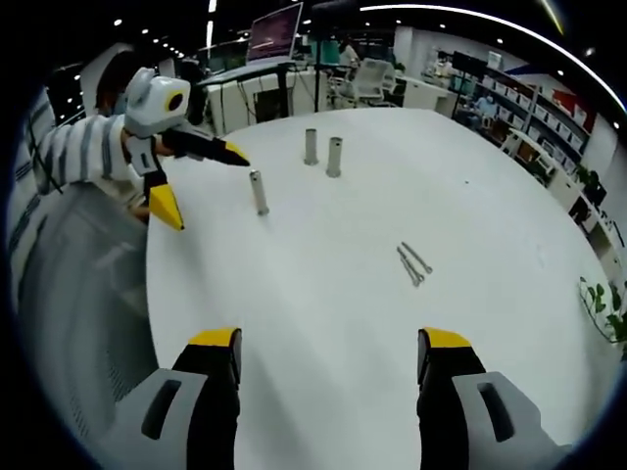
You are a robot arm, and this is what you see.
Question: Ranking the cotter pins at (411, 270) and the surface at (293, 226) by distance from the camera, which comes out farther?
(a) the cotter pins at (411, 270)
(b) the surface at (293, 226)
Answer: (b)

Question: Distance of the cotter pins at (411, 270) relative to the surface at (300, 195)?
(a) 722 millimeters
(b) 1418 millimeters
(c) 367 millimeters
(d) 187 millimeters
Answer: (d)

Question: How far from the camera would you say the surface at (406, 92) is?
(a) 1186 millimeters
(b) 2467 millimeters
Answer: (b)

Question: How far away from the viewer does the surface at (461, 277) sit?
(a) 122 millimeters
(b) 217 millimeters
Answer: (b)

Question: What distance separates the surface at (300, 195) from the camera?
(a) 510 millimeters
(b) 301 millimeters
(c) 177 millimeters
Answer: (b)

